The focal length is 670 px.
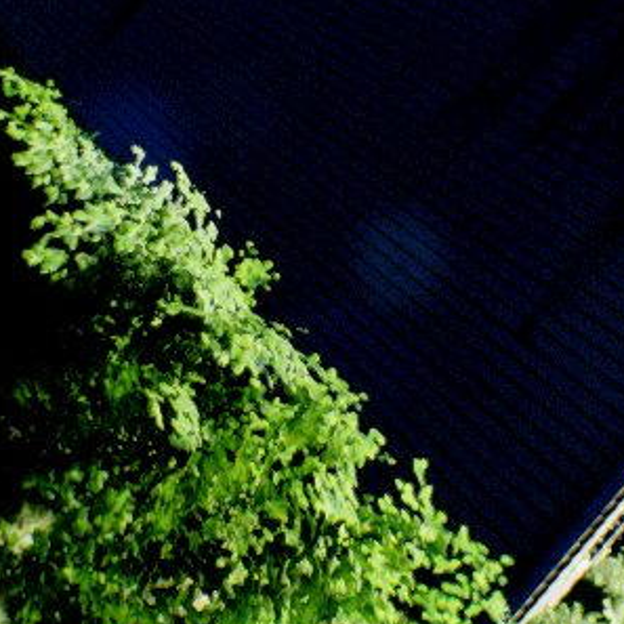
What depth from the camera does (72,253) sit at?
2.85 m

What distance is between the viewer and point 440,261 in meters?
6.50

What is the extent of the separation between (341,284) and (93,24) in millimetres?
6210

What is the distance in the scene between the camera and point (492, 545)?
18.9 feet

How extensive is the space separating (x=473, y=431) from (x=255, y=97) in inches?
182

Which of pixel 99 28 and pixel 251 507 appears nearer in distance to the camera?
pixel 251 507

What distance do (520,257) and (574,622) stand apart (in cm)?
344

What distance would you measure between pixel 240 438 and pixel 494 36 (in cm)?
595

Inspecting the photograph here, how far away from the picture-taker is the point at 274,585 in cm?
220

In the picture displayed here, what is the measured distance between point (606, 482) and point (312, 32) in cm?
573

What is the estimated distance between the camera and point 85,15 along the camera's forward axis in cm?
982

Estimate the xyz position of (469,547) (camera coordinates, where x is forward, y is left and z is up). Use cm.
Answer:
(287, -61, -90)

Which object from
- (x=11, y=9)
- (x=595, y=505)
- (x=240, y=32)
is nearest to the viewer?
(x=595, y=505)

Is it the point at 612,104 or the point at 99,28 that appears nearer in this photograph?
the point at 612,104

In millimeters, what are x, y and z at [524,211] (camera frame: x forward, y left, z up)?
(6281, -1960, 985)

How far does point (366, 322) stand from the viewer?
665 centimetres

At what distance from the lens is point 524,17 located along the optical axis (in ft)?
22.2

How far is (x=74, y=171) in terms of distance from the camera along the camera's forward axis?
9.53 feet

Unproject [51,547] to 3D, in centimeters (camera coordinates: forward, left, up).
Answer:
(268, 100, -87)

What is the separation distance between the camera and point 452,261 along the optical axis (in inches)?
254

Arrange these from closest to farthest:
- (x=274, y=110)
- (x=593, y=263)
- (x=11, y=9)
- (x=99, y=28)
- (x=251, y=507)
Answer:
1. (x=251, y=507)
2. (x=593, y=263)
3. (x=274, y=110)
4. (x=99, y=28)
5. (x=11, y=9)

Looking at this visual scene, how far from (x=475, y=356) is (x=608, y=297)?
1207mm

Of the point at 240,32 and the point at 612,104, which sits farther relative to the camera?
the point at 240,32
